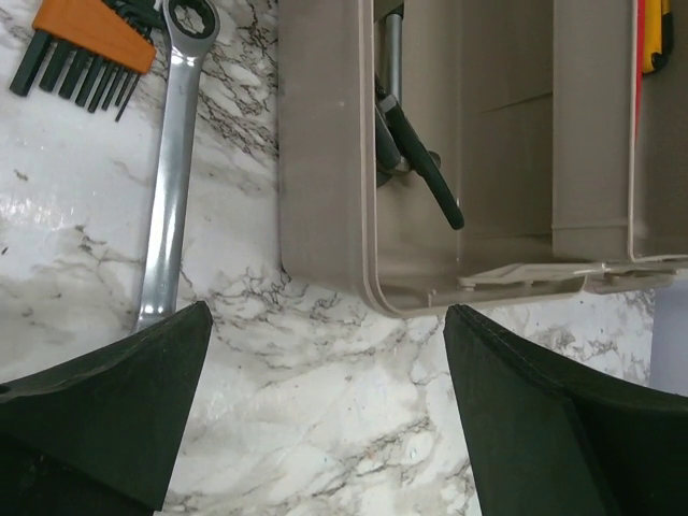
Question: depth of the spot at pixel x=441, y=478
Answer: 38.2 cm

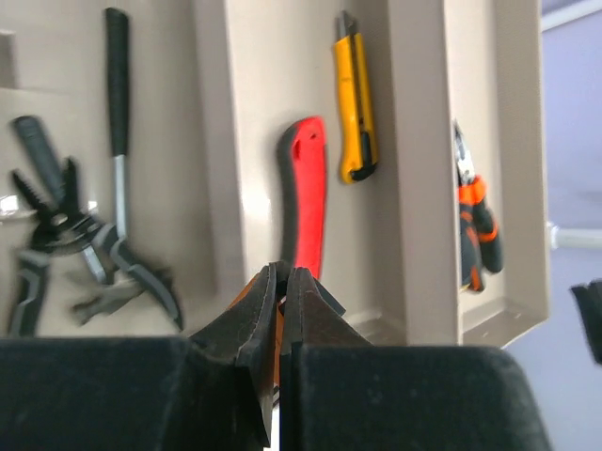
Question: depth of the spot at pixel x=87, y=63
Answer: 31.1 cm

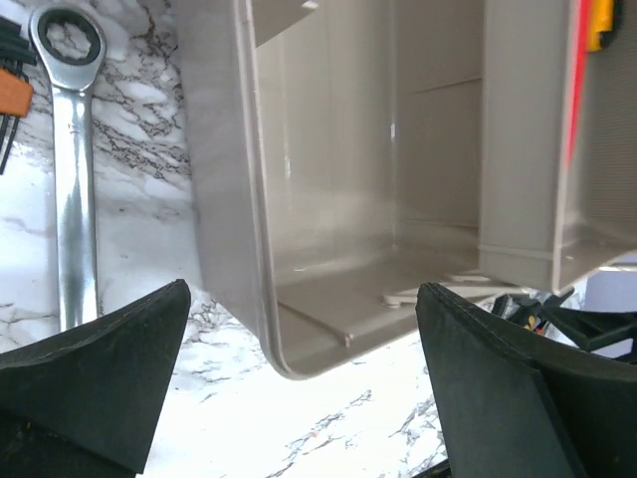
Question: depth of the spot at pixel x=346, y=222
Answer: 32.7 cm

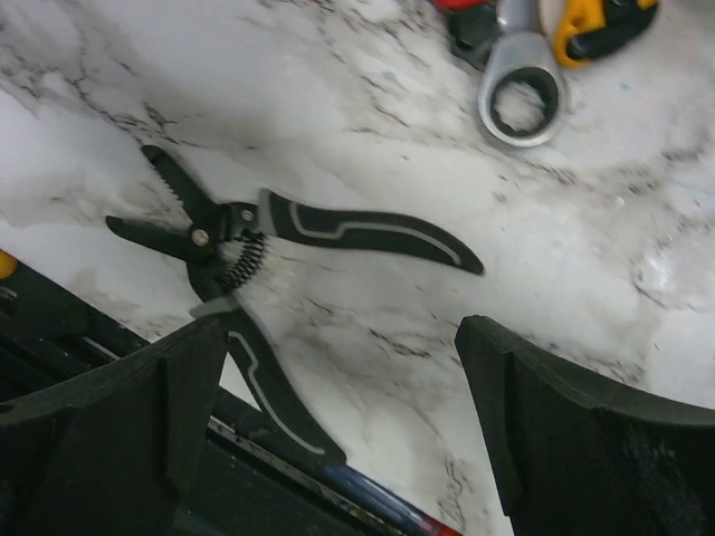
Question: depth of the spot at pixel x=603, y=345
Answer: 19.7 cm

